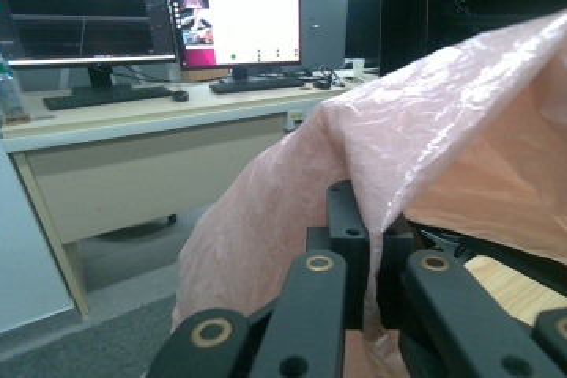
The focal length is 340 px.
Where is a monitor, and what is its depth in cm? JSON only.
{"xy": [237, 35], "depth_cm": 156.5}
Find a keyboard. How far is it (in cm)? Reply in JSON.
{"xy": [90, 98], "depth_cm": 126.0}
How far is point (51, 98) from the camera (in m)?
1.229
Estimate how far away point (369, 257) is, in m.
0.085
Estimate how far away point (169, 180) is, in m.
1.300
